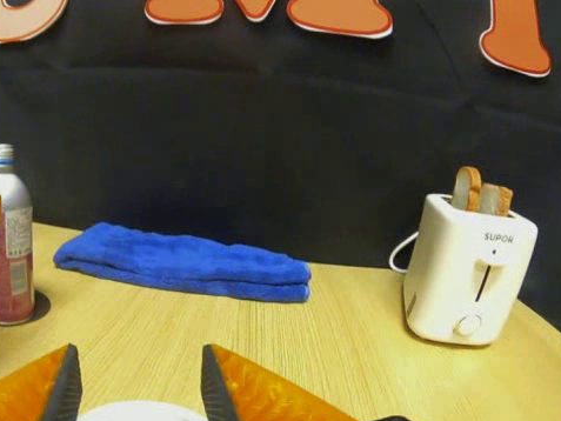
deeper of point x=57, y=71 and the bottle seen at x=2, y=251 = point x=57, y=71
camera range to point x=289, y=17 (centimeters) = 50.7
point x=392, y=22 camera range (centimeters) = 49.7
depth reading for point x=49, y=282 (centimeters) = 43.0
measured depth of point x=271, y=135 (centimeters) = 58.1
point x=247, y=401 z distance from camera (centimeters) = 11.1
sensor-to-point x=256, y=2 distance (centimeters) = 50.0
